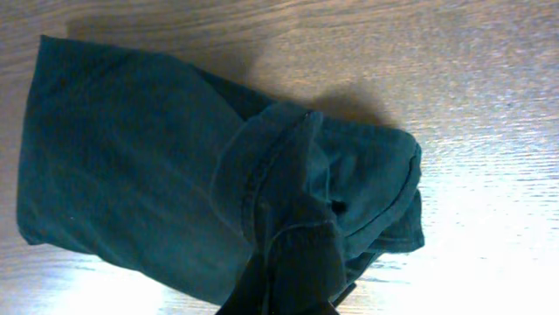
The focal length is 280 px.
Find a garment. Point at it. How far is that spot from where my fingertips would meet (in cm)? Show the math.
Where the fingertips would meet: pixel (276, 260), depth ≈ 9.5 cm
Garment: pixel (189, 176), depth ≈ 17.0 cm
Forward = object depth − fingertip depth = 17.0 − 9.5 = 7.5 cm
Right of the fingertips ≈ -5.3 cm
Down from the fingertips ≈ -2.3 cm
Distance = √(forward² + right² + down²) = √(7.5² + (-5.3)² + (-2.3)²) = 9.5 cm
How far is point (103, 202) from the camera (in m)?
0.187
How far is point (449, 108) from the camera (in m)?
0.162
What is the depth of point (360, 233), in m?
0.163
